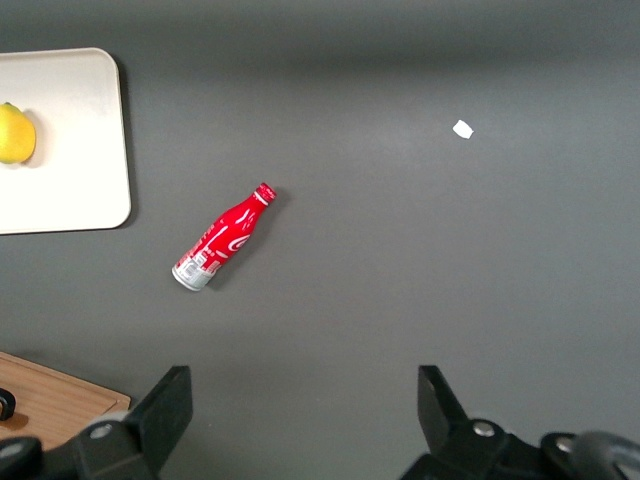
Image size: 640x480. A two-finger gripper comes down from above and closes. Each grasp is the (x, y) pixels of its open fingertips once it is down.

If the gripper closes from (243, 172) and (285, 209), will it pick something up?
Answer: No

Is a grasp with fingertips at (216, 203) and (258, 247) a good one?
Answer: Yes

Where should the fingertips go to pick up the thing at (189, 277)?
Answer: [[210, 218], [247, 252]]

